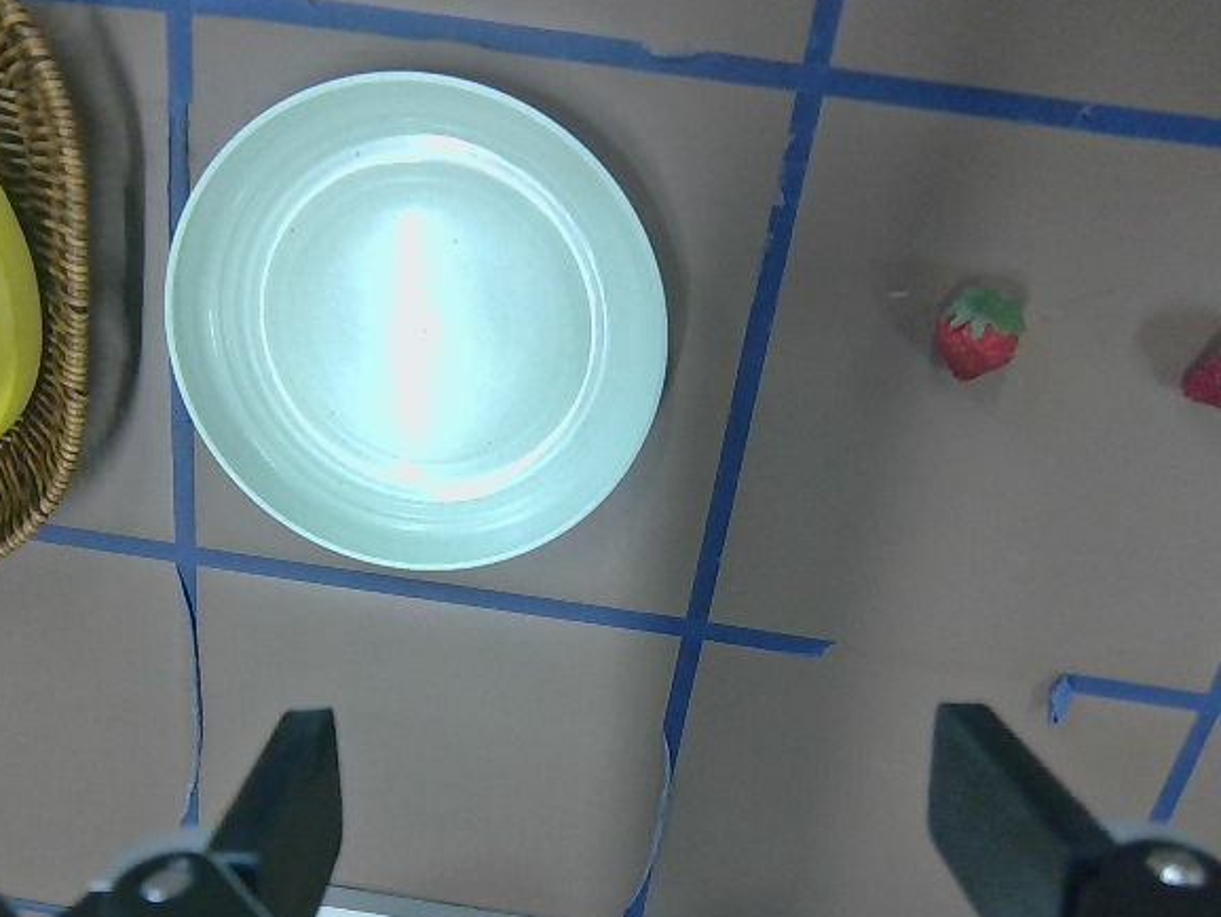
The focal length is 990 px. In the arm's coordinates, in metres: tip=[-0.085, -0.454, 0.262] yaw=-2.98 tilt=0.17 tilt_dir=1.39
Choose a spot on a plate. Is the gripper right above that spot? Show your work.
Plate: pixel (417, 317)
Spot straight below the gripper: (639, 362)
Gap right in the image ≈ -0.090 m
Gap up in the image ≈ 0.016 m
Image right, in the arm's axes = (cos(yaw), sin(yaw)) = (cos(-2.98), sin(-2.98)) = (-0.987, -0.161)
Image up, in the arm's axes = (-sin(yaw), cos(yaw)) = (0.161, -0.987)
Move = gap right × image right + gap up × image up = -0.090 × (-0.987, -0.161) + 0.016 × (0.161, -0.987) = (0.091, -0.001) m
Target = tip + move = (-0.085, -0.454) + (0.091, -0.001) = (0.006, -0.455) m
Length of the move = √(0.091² + (-0.001)²) = 0.091 m
Lined up (within 0.02 m)? 0.091 ≥ 0.02, so no
